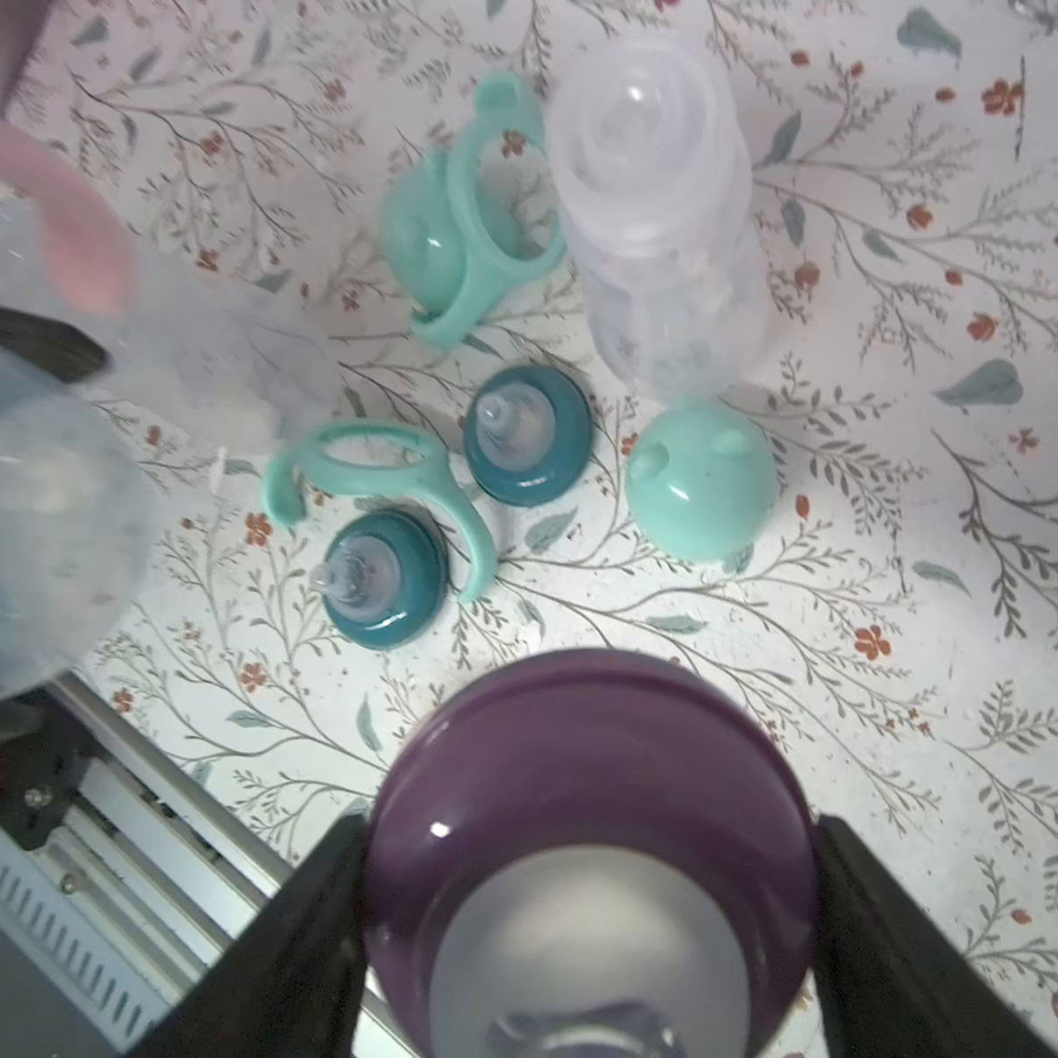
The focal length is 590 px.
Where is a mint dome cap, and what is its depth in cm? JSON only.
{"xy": [701, 482], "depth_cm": 23.4}
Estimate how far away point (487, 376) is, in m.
0.319
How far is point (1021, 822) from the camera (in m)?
0.242
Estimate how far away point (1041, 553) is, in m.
0.248
